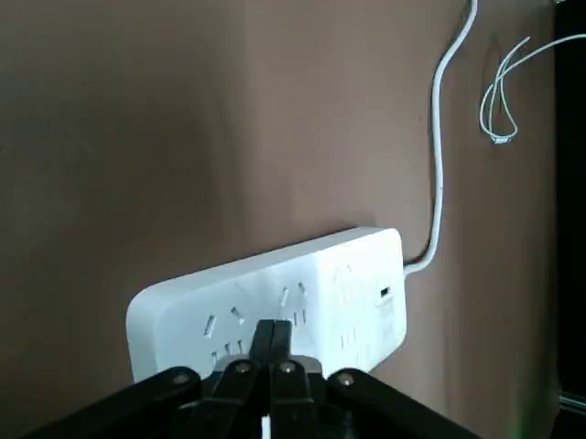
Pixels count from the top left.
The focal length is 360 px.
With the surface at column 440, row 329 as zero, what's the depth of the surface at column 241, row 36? -7.7in
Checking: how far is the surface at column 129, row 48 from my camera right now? 5.7in
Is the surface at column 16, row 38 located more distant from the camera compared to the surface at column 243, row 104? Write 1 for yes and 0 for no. 0
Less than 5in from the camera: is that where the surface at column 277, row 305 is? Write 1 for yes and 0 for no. 0
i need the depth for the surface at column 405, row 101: 12.5in
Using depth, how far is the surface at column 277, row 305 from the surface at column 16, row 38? 5.5in
